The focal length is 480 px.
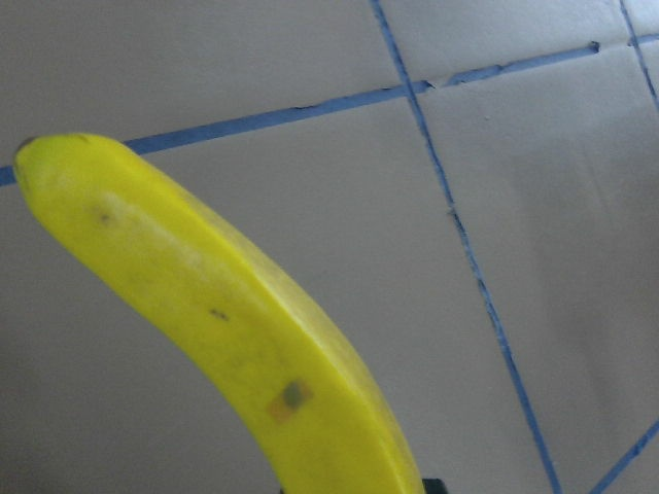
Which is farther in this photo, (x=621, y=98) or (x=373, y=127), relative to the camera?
(x=621, y=98)

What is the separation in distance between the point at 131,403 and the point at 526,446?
324 millimetres

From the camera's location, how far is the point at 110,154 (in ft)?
0.380

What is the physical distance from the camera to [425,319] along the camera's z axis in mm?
380

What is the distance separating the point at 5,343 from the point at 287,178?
193 mm

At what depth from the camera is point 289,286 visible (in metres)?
0.121

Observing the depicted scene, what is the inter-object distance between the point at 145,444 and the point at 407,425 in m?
0.184

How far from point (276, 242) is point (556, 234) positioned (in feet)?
0.973

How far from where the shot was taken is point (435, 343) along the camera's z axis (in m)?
0.380

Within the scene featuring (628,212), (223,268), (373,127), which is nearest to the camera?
(223,268)

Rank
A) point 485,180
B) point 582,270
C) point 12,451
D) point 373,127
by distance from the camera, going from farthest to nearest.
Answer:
point 582,270 → point 485,180 → point 373,127 → point 12,451

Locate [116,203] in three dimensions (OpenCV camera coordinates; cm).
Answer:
(-4.8, -1.1, 10.8)

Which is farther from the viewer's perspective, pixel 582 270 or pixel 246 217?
pixel 582 270

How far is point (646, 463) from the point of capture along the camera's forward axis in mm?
486

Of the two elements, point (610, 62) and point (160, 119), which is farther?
point (610, 62)

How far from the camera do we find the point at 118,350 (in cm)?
27.3

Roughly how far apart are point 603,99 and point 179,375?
0.538 meters

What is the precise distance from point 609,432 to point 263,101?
44.6cm

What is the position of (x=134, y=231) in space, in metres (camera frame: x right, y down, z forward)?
(-0.044, -0.004, 0.107)

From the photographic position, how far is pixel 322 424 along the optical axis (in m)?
0.108

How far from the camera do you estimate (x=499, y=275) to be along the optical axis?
426 mm

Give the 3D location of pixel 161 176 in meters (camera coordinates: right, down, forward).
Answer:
(-0.042, -0.018, 0.120)

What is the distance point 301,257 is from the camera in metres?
0.335
